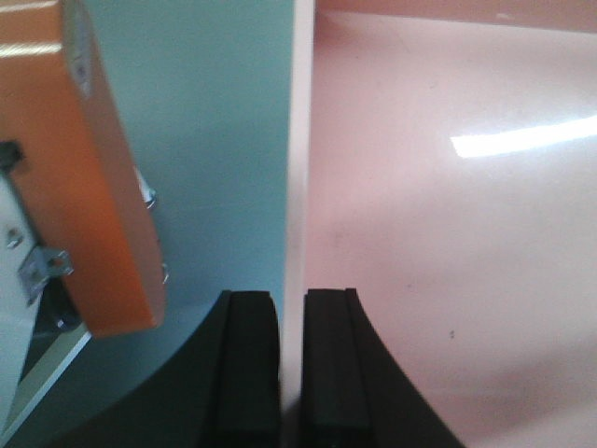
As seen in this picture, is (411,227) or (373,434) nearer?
(373,434)

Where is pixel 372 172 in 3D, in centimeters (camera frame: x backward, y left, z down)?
(-22.1, -4.0, -1.4)

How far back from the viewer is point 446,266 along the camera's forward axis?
0.698ft

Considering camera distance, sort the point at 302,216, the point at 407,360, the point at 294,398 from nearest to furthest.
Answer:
1. the point at 294,398
2. the point at 302,216
3. the point at 407,360

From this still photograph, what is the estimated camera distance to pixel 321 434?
0.222 feet

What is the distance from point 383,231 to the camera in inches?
8.54

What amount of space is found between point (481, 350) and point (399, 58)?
0.468 feet

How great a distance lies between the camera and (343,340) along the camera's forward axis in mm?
87

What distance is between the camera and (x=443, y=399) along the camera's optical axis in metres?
0.200

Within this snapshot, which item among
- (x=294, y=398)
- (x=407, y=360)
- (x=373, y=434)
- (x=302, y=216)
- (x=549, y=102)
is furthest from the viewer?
(x=549, y=102)

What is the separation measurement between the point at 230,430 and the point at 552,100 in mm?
226

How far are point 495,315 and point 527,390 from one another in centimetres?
3.4

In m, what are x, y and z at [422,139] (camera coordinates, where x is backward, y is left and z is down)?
(-0.224, -0.064, -0.030)

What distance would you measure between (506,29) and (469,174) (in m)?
0.080

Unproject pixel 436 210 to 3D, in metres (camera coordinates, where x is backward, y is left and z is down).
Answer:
(-0.218, -0.069, 0.004)

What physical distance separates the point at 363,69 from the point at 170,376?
0.620 ft

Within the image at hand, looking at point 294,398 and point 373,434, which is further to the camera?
point 294,398

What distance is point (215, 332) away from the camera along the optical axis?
0.091 meters

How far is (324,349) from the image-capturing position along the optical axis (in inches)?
3.31

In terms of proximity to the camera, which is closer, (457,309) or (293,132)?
(293,132)

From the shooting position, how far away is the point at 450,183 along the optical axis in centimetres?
22.1

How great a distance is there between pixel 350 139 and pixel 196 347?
15.6 centimetres

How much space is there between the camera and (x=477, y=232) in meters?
0.216
